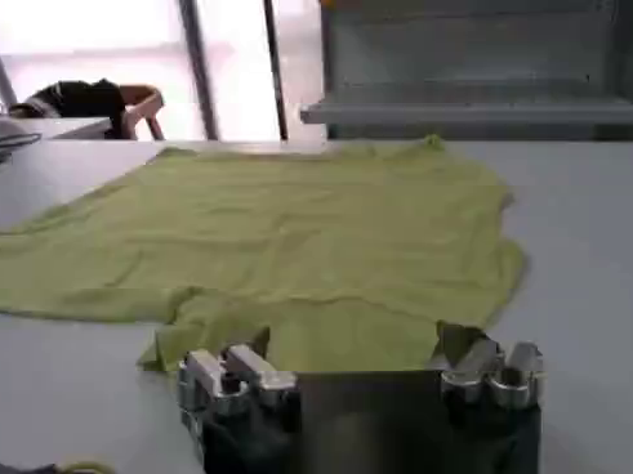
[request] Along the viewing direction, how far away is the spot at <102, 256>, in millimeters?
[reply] Depth: 411mm.
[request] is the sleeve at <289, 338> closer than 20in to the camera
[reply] Yes
